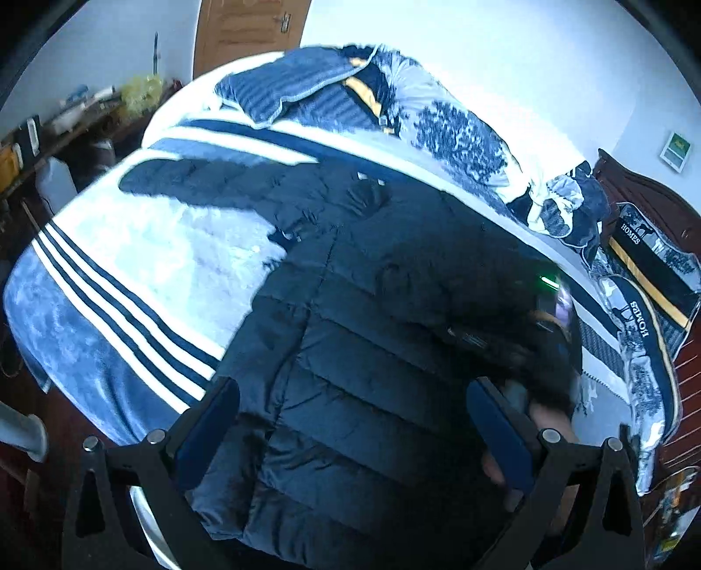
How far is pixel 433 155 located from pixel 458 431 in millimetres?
815

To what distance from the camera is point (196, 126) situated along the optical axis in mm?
669

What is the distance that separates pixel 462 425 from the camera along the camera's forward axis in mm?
250

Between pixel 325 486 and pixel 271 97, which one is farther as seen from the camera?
pixel 271 97

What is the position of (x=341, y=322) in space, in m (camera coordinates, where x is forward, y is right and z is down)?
(0.315, -0.010, 0.025)

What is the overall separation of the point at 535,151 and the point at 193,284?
1170 mm

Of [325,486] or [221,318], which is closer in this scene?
[325,486]

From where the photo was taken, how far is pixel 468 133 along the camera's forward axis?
0.673m

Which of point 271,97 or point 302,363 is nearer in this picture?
point 302,363

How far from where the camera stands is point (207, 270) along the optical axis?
0.411 metres

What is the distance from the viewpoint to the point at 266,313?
1.029ft

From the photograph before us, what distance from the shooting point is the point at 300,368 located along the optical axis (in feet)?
0.902

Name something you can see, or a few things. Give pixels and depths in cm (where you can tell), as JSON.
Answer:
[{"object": "door", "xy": [246, 31]}, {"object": "cluttered desk", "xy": [52, 127]}, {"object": "dark navy puffer jacket", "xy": [350, 350], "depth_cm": 29.5}]

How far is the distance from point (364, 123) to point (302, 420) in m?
0.874

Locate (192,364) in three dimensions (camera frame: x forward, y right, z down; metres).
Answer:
(0.315, -0.215, 0.085)

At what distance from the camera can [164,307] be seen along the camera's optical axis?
35.0 centimetres

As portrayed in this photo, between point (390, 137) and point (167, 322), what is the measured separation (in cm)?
82.1

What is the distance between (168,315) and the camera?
345mm
